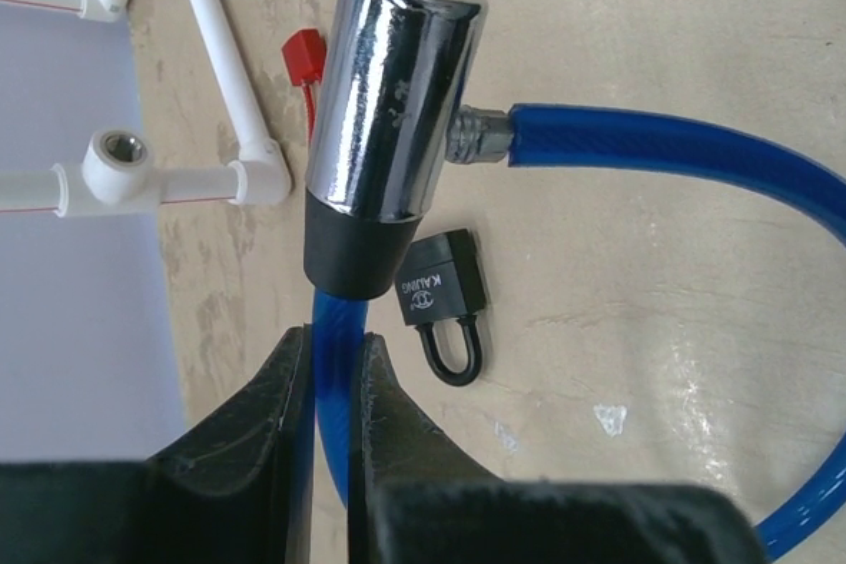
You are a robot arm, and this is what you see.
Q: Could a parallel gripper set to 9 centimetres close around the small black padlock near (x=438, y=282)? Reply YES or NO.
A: YES.
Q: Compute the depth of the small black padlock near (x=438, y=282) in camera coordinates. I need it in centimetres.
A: 34.8 centimetres.
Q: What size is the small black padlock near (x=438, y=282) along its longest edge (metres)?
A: 0.089 metres.
